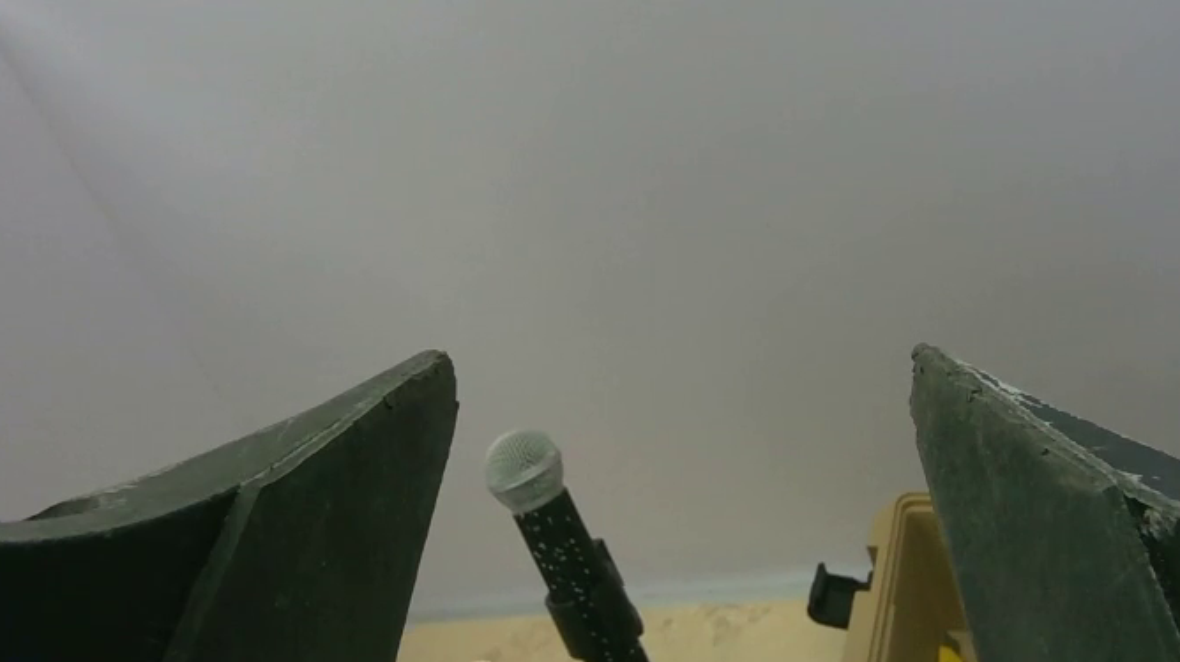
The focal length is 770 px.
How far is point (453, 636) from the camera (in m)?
0.988
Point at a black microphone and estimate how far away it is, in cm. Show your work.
Location: (599, 624)
Endpoints: (542, 578), (604, 548)
Apparent size = √((604 − 542)² + (578 − 548)²) = 69 px
Real size ≈ 4.3 cm
Depth = focal length × real size ÷ apparent size = 770 × 4.3 ÷ 69 = 48.0 cm
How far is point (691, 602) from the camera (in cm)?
91.1
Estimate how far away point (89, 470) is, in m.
0.821
